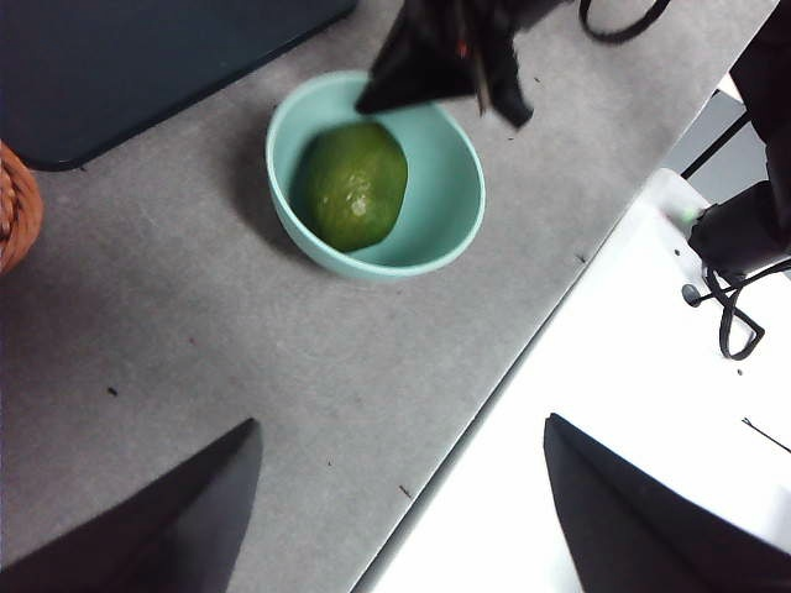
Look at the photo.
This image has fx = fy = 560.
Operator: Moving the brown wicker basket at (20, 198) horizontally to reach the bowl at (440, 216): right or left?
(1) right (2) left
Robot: 1
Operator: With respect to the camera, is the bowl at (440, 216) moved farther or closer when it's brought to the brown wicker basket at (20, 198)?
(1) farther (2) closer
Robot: 2
